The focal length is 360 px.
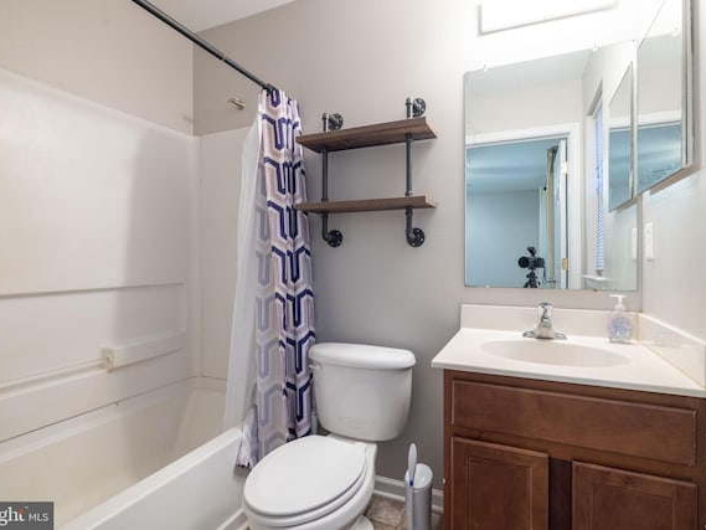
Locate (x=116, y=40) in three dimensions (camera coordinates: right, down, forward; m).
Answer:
(-1.20, -1.14, 1.86)

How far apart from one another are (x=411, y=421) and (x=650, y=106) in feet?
4.91

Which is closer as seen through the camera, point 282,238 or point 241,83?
point 282,238

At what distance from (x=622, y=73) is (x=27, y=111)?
2.32 metres

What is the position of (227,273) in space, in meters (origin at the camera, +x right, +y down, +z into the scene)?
(-0.75, 0.05, 2.18)

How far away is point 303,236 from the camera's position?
177 centimetres

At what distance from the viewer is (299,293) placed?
5.65 ft

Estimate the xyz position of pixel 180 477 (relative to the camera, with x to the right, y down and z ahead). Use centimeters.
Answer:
(-62, 77, 132)

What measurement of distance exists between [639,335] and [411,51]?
4.90ft

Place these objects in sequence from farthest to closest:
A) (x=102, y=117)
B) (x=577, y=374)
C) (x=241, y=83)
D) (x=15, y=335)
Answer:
(x=241, y=83), (x=102, y=117), (x=15, y=335), (x=577, y=374)

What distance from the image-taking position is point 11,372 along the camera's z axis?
4.82 feet

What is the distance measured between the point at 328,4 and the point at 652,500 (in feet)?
7.52

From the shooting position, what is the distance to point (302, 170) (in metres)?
1.81

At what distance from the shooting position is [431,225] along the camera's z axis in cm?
160

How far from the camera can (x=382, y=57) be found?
5.56 ft

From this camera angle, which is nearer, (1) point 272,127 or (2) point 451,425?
(2) point 451,425

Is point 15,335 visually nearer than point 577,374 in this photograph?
No

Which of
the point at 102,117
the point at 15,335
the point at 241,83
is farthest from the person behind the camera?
the point at 241,83

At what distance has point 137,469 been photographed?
1.84m

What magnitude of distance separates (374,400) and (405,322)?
1.24 ft

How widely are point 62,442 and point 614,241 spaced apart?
2.41 metres

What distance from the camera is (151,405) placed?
76.9 inches

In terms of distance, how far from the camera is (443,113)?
158 cm
